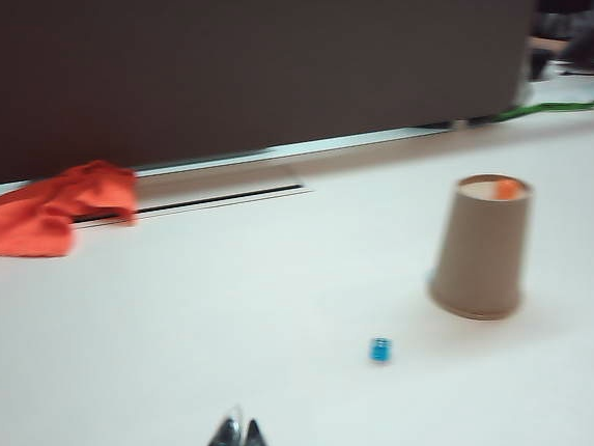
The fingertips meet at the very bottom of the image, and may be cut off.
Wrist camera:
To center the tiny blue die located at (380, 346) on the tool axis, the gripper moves 7.3 cm right and 13.5 cm down.
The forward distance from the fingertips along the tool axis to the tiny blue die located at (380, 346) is 18.6 cm.
